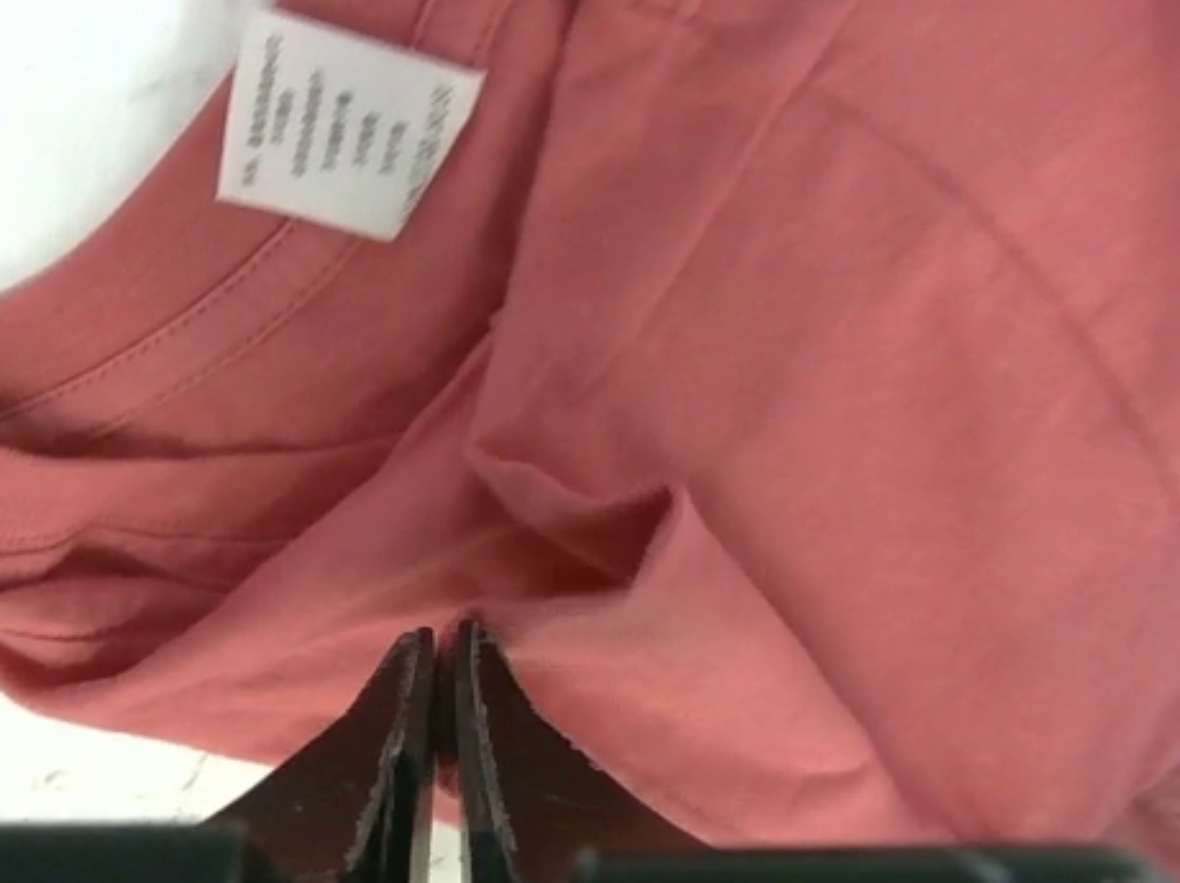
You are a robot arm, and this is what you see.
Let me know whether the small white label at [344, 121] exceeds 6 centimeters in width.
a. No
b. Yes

a

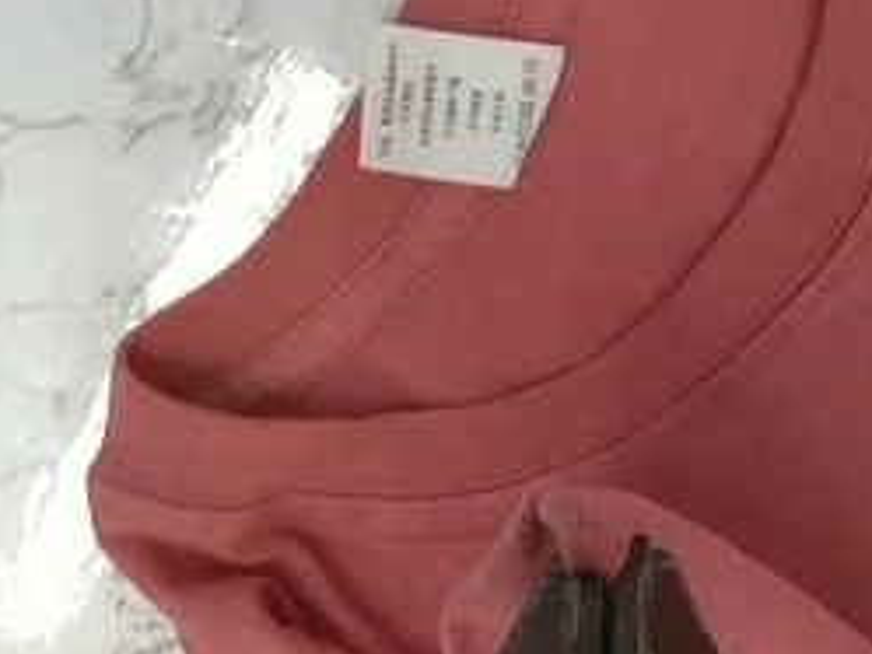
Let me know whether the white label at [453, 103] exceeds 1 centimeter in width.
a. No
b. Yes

b

